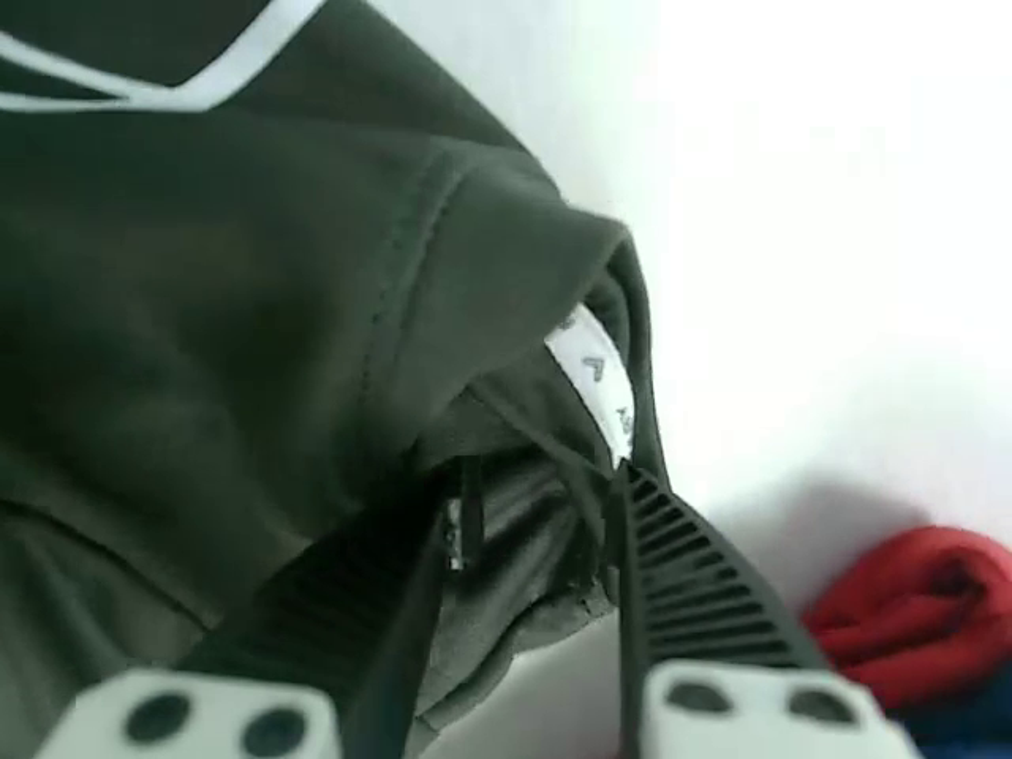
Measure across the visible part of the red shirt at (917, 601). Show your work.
Real size ≈ 3.2 cm
Edges: (878, 546), (974, 683)
Apparent size = √((974 - 878)² + (683 - 546)²) = 167 px
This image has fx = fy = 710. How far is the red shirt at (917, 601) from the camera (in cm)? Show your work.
Depth = focal length · real size / apparent size = 710 · 3.2 / 167 = 13.6 cm
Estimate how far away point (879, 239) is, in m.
0.130
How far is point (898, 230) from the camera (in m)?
0.130
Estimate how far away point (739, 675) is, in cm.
7.8
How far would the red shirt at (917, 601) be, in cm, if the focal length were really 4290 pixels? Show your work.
Depth = focal length · real size / apparent size = 4290 · 3.2 / 167 = 82.2 cm
